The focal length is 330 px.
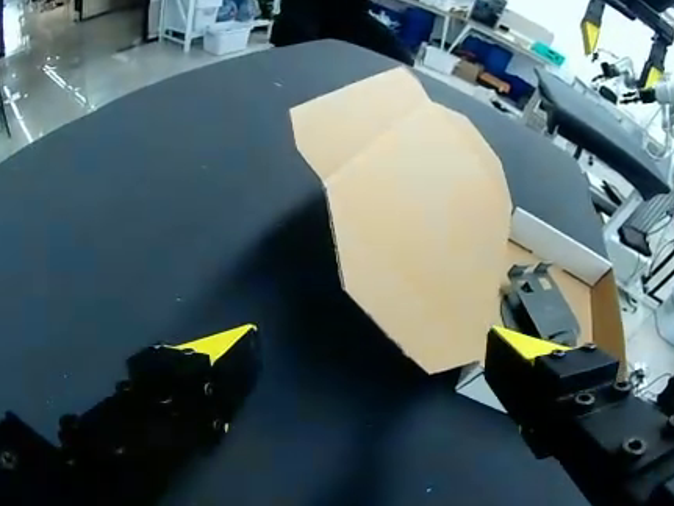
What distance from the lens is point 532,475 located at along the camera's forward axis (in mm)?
160

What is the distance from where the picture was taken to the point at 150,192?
0.838 ft

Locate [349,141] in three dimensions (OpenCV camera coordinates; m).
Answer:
(0.006, -0.061, 0.175)

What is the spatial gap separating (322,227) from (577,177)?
547 millimetres

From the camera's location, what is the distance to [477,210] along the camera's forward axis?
0.775ft

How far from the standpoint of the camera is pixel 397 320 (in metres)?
0.15

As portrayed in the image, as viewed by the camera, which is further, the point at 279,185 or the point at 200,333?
the point at 279,185

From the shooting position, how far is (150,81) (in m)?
1.88

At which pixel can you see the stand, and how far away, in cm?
[543, 303], 24.2 cm

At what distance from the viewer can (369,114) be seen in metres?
0.20

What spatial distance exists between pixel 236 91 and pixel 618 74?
7.257 ft

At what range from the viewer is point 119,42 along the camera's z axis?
7.317ft

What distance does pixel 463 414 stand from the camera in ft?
0.62

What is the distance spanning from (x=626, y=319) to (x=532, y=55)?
3542mm

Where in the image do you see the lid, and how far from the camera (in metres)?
[419,214], 0.188 metres

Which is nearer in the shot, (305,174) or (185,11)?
(305,174)

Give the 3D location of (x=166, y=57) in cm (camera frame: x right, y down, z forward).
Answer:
(-153.0, -160.4, 219.8)

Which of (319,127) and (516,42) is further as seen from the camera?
(516,42)

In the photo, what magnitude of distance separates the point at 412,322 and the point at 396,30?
186.30 inches
